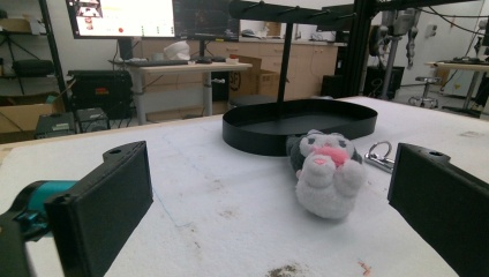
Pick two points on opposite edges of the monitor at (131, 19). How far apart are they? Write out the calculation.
Real size: about 57.4 cm
Edge pixels: (69, 19), (172, 19)
Size in pixels = 172 - 69 = 103 px
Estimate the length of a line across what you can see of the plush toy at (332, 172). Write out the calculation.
Real size: about 4.9 cm
Edge pixels: (299, 180), (362, 166)
Size in pixels = sqrt((362 - 299)^2 + (180 - 166)^2) = 65 px
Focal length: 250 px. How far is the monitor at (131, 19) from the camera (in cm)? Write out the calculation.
Distance from the camera = focal length * real size / size in pixels = 250 * 57.4 / 103 = 139.3 cm
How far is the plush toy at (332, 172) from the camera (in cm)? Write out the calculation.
Distance from the camera = focal length * real size / size in pixels = 250 * 4.9 / 65 = 18.8 cm
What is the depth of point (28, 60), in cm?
219.5
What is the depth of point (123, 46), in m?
1.592
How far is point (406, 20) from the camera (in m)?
3.101
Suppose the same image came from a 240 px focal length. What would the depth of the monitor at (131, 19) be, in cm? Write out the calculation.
Distance from the camera = focal length * real size / size in pixels = 240 * 57.4 / 103 = 133.7 cm
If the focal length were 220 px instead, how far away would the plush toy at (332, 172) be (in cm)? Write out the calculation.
Distance from the camera = focal length * real size / size in pixels = 220 * 4.9 / 65 = 16.6 cm
